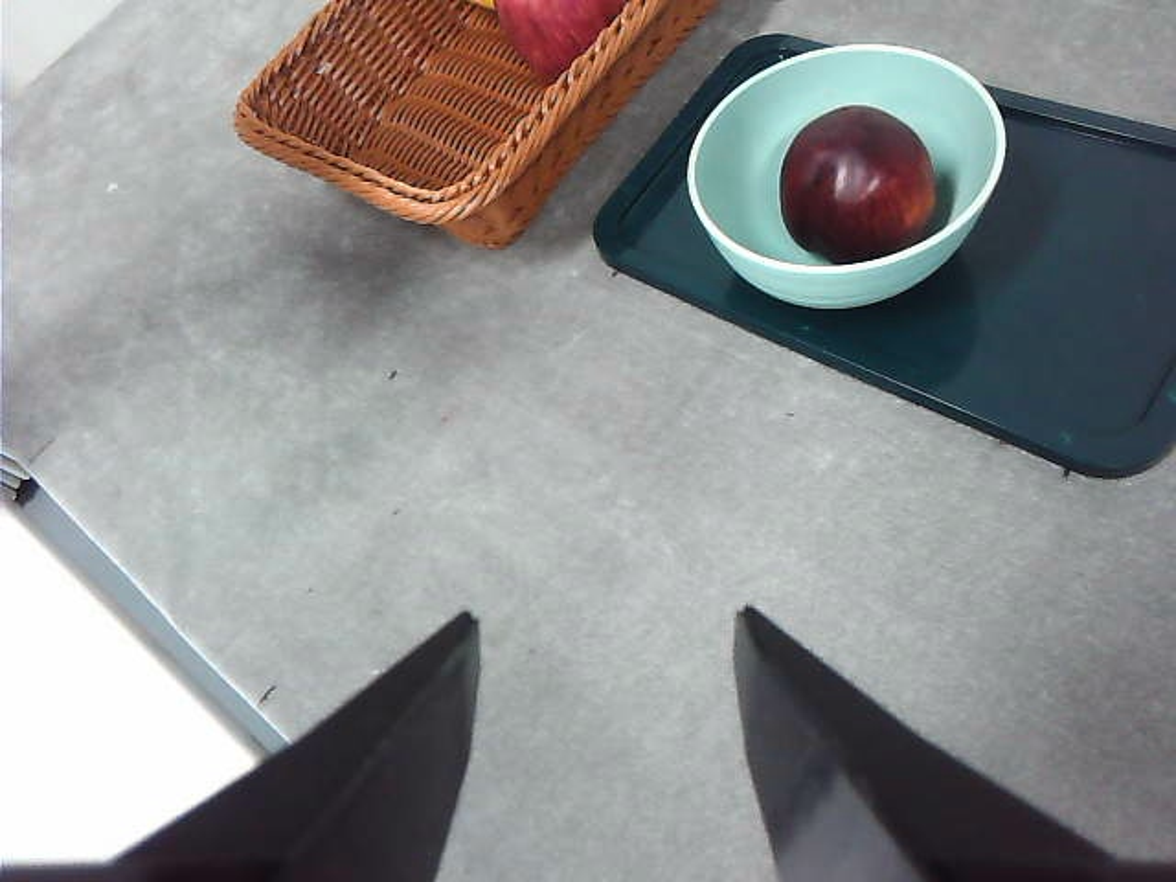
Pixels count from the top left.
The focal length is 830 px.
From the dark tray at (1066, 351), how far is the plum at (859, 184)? 0.10 meters
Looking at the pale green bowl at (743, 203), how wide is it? 0.12 meters
